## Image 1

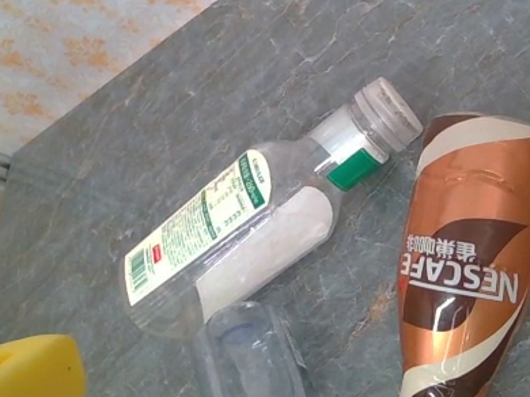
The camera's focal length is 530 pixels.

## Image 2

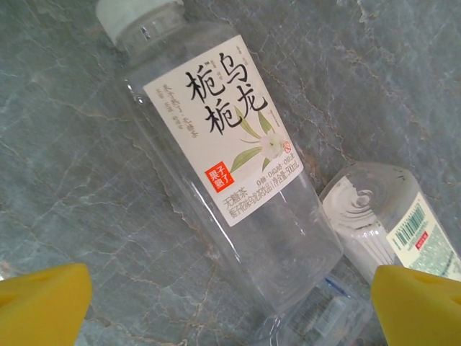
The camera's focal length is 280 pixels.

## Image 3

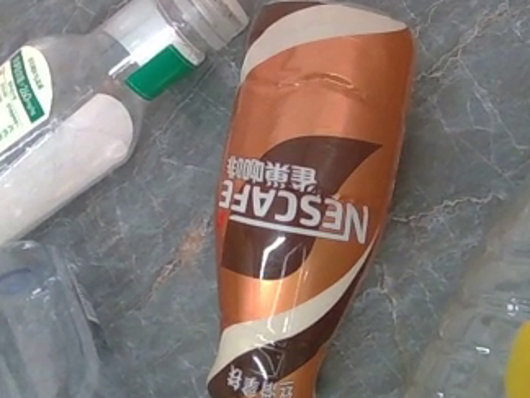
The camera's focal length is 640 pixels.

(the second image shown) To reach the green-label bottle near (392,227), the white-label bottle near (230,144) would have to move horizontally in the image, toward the right.
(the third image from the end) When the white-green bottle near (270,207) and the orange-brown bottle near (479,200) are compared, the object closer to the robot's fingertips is the orange-brown bottle.
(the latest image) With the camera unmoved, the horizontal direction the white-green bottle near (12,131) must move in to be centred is right.
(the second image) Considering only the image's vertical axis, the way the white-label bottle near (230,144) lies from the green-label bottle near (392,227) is up.
